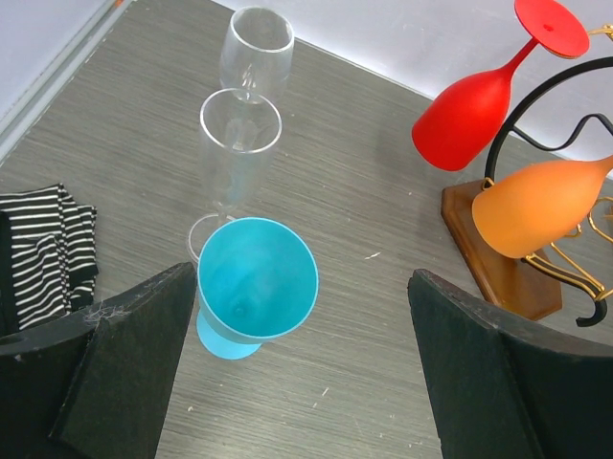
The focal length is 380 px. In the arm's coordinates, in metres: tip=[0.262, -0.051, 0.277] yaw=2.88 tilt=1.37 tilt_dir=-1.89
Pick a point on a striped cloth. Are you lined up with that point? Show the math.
Striped cloth: at (48, 257)
Spot straight below the gripper: (249, 337)
Gap right in the image ≈ -0.177 m
Gap up in the image ≈ 0.083 m
Image right, in the arm's axes = (cos(yaw), sin(yaw)) = (cos(2.88), sin(2.88)) = (-0.966, 0.259)
Image up, in the arm's axes = (-sin(yaw), cos(yaw)) = (-0.259, -0.966)
Move = gap right × image right + gap up × image up = -0.177 × (-0.966, 0.259) + 0.083 × (-0.259, -0.966) = (0.149, -0.126) m
Goal = tip + move = (0.262, -0.051) + (0.149, -0.126) = (0.411, -0.177) m
Distance to move = √(0.149² + (-0.126)²) = 0.195 m
Lined up (within 0.02 m)? 0.195 ≥ 0.02, so no
